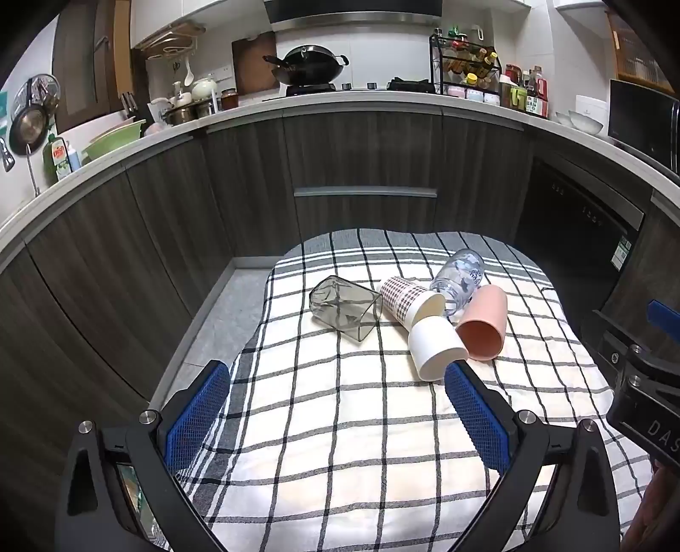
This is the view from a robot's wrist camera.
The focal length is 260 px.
### If a photographer sorted just the white cup @ column 435, row 347 and the smoky square cup @ column 344, row 307 into near and far layers, would the smoky square cup @ column 344, row 307 go in the background or the foreground?
the background

### Suppose a lens blur is added that grows stronger with distance from the camera. Which of the smoky square cup @ column 344, row 307 or the white cup @ column 435, row 347 would be more blurred?
the smoky square cup

